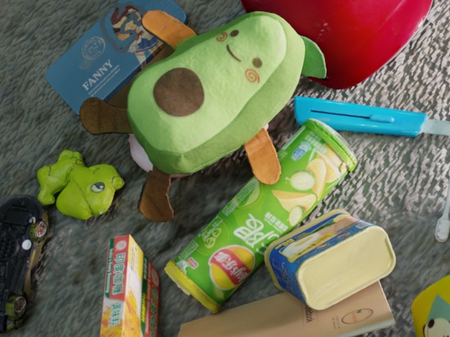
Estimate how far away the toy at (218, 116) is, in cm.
74.2
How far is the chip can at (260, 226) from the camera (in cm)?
75.6
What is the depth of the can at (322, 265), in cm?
70.4
